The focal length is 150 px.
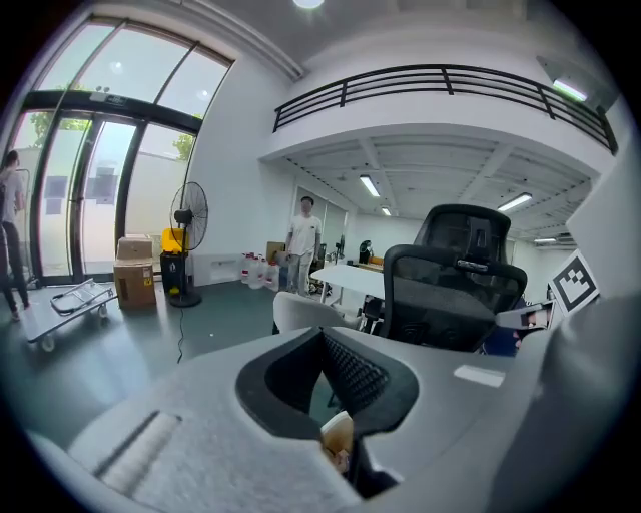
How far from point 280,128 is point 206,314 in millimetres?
3458

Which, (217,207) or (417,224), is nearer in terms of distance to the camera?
(217,207)

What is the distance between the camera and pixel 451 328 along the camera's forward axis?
0.429 meters

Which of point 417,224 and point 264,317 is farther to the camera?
point 417,224

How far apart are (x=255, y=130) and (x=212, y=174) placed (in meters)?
1.279

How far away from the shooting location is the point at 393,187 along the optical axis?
3.733m

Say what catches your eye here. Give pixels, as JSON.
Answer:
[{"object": "bin", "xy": [339, 439]}]

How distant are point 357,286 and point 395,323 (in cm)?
38.0

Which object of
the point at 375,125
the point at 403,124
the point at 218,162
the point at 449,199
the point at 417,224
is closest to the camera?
the point at 403,124

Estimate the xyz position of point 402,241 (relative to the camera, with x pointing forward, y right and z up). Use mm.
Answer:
(5491, 3234, 493)

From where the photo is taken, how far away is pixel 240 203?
2.541 metres

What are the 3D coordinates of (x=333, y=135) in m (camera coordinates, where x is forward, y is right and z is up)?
(1.712, 0.181, 1.585)

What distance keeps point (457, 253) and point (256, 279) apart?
8.373 feet

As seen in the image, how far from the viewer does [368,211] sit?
619.4 centimetres

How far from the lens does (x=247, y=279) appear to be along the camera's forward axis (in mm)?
2431

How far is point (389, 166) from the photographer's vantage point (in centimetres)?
267.0

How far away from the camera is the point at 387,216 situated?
5803mm

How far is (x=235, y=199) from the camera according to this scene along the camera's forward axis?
2440 millimetres
